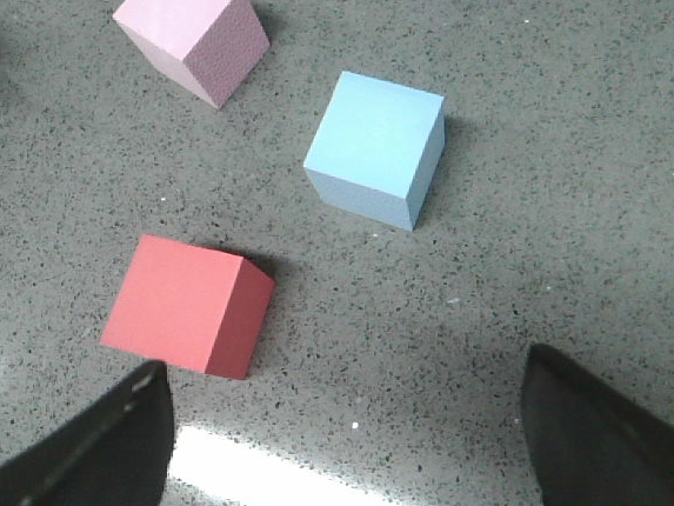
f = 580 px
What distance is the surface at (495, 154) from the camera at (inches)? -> 14.0 inches
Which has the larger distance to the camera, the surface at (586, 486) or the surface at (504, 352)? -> the surface at (504, 352)
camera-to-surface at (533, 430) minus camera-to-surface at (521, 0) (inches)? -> -10.7 inches
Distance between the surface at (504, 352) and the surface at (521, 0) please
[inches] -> 9.1 inches
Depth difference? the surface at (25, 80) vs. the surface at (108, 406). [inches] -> 13.3 inches
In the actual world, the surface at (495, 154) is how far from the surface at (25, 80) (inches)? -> 13.6 inches
